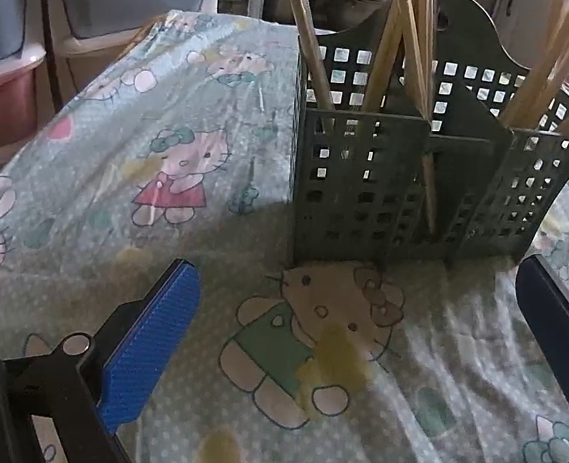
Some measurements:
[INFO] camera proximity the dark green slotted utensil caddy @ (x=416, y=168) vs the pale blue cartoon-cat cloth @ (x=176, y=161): The dark green slotted utensil caddy.
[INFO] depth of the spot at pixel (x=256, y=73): 43 cm.
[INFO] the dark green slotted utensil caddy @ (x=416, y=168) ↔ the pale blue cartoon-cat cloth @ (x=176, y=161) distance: 19 cm.
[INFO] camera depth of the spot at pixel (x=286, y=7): 94 cm.
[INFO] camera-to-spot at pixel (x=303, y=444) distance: 16 cm.
